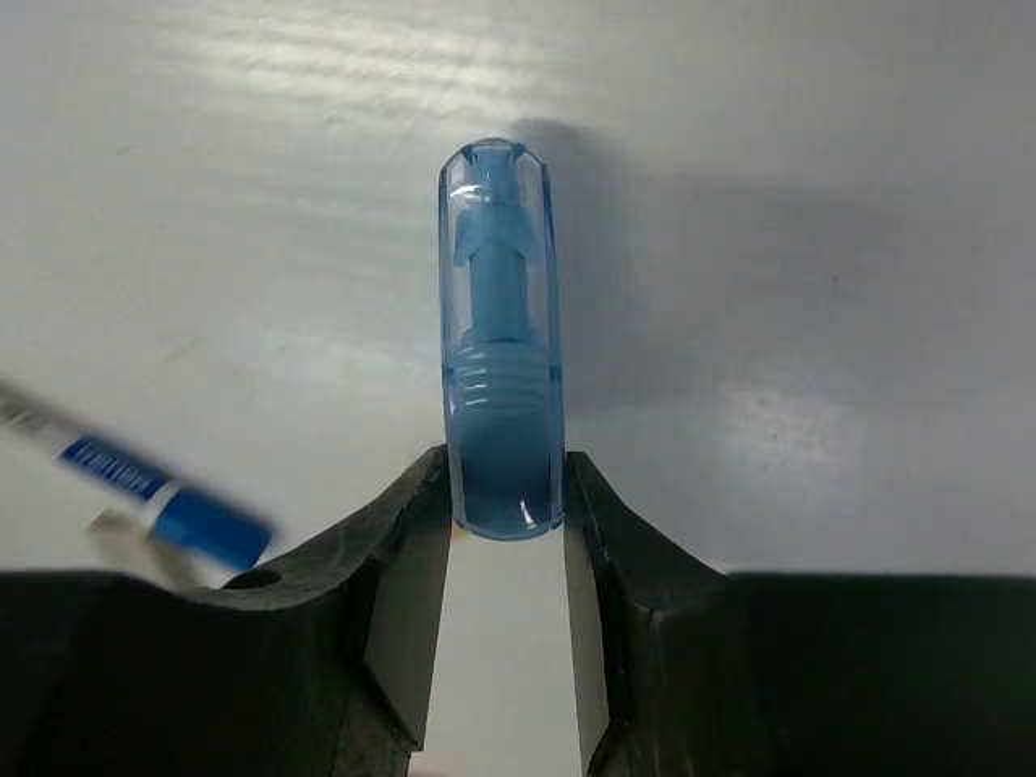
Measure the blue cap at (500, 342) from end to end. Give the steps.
Actual span ~ 8.2 cm
Opposite edges: (493, 139), (508, 539)
Apparent span = sqrt((508 - 493)**2 + (539 - 139)**2) = 400 px
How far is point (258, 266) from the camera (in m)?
0.158
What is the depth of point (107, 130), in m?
0.147
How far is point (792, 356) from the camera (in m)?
0.151
